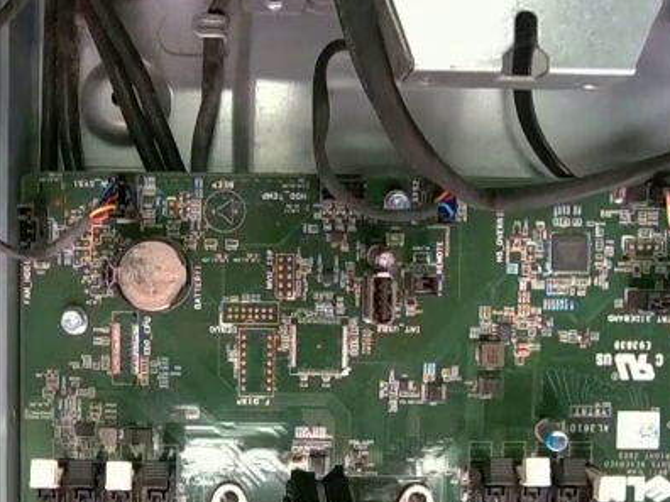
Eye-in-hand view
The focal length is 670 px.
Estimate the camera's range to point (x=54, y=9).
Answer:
203 mm
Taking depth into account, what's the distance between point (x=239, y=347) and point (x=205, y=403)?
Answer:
19 mm
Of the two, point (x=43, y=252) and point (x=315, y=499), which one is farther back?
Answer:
point (x=43, y=252)
